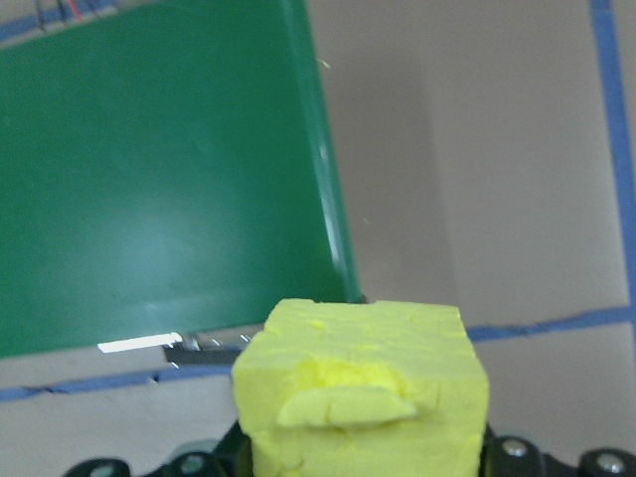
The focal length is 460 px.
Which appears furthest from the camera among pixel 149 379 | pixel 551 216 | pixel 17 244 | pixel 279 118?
pixel 149 379

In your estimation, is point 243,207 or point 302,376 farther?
point 243,207

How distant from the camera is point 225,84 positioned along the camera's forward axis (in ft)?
0.65

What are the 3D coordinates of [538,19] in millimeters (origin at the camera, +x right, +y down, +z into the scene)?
(112, -114, 238)

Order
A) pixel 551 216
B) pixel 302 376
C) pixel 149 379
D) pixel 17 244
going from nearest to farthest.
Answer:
1. pixel 302 376
2. pixel 17 244
3. pixel 551 216
4. pixel 149 379

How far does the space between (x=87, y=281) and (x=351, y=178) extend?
0.487 ft

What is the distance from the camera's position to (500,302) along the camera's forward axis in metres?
0.27

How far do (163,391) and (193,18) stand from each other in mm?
236

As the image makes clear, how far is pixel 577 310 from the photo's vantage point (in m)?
0.26

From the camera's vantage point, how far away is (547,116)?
24.6 centimetres

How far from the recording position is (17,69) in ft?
0.69

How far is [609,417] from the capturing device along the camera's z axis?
26.8 cm

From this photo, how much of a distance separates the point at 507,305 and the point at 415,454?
0.17m

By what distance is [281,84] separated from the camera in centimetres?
19.4

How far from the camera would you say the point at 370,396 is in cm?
11.4

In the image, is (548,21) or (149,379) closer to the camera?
(548,21)

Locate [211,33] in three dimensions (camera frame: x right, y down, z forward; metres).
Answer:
(-0.047, -0.087, 0.195)

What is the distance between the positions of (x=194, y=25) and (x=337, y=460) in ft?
0.58

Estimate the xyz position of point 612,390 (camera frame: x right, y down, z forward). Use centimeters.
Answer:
(16.8, 8.8, 26.5)

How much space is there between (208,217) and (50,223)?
0.263 ft

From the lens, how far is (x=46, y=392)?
1.075 feet

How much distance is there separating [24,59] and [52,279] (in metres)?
0.10

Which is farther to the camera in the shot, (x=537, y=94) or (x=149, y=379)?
(x=149, y=379)
